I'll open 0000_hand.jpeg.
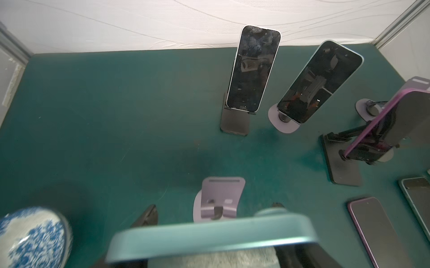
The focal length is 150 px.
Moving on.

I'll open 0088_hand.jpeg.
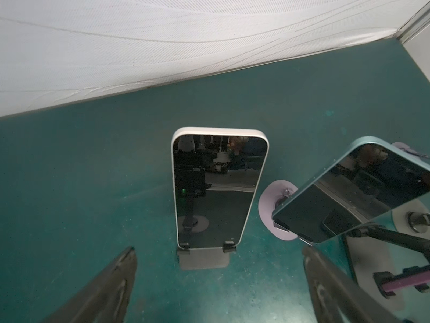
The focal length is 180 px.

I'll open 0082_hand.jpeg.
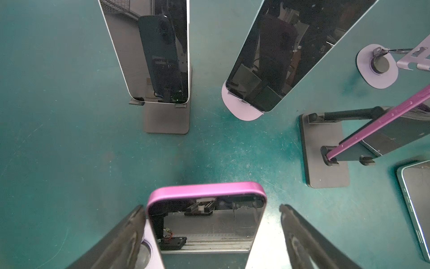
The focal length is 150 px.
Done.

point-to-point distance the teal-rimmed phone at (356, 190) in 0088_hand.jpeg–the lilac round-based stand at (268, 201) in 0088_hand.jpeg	143 mm
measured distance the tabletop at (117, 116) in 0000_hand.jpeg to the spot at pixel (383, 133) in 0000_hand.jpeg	545 mm
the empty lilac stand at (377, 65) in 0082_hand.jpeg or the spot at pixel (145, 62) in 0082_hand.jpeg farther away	the empty lilac stand at (377, 65) in 0082_hand.jpeg
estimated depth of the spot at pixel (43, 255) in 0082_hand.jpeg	201 mm
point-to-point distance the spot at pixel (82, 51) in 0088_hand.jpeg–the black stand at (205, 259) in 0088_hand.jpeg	315 mm
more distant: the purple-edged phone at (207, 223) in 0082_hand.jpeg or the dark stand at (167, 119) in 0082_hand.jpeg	the dark stand
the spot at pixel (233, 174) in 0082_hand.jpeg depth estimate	238 mm
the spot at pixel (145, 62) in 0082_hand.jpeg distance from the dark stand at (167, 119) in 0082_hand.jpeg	96 mm
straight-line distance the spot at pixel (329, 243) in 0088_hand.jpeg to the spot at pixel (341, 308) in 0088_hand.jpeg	265 mm
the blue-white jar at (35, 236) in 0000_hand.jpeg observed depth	242 mm
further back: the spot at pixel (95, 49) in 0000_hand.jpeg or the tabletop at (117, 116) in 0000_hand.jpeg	the spot at pixel (95, 49) in 0000_hand.jpeg
